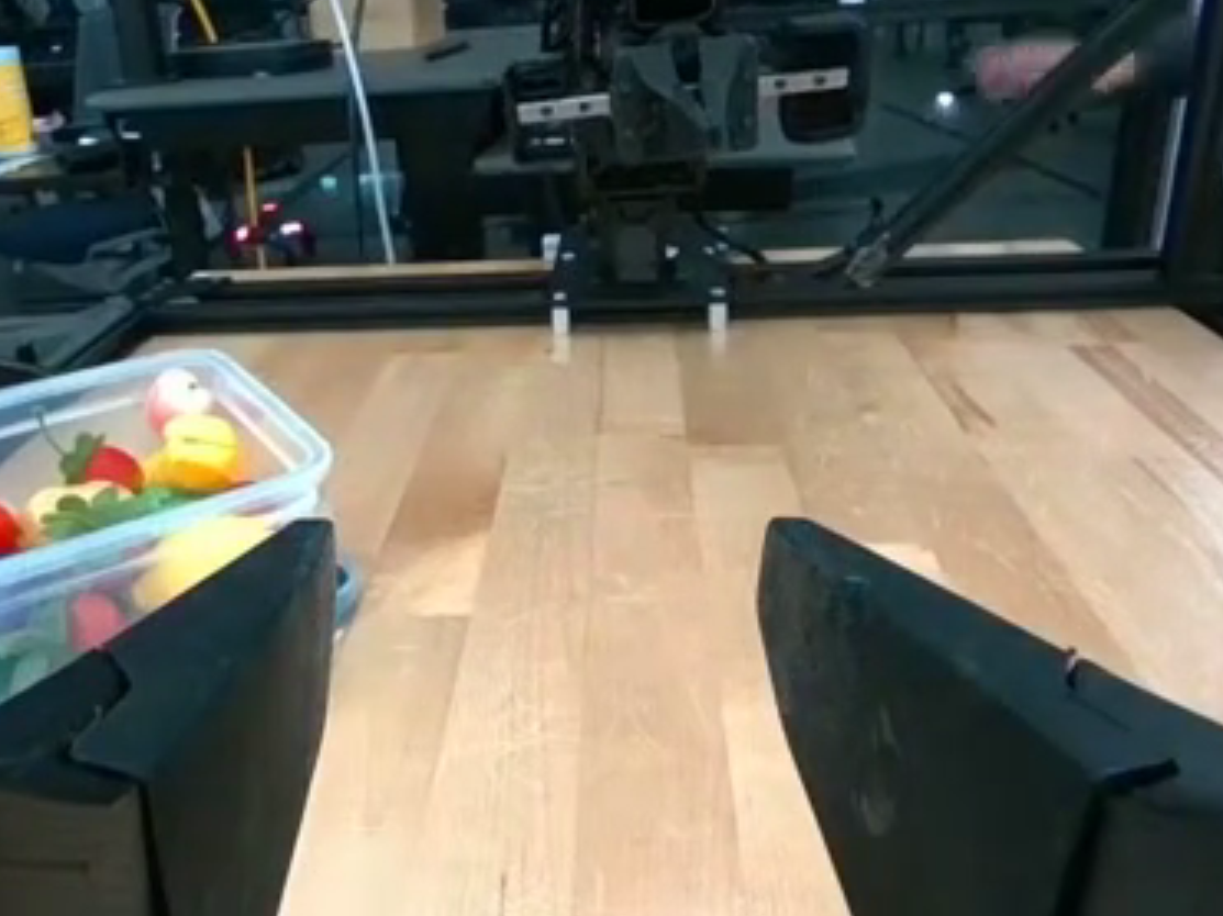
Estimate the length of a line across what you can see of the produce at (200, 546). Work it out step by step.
Actual size ≈ 4.5 cm
Endpoints: (132, 592), (245, 517)
Apparent size = sqrt((245 - 132)^2 + (592 - 517)^2) = 136 px
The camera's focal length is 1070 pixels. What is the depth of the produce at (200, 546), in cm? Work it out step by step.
Distance from the camera = focal length * actual size / apparent size = 1070 * 4.5 / 136 = 35.4 cm
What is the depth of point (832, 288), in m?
0.719
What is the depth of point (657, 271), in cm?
73.6
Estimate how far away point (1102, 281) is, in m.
0.697
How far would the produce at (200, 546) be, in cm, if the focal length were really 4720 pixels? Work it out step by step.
Distance from the camera = focal length * actual size / apparent size = 4720 * 4.5 / 136 = 156.2 cm
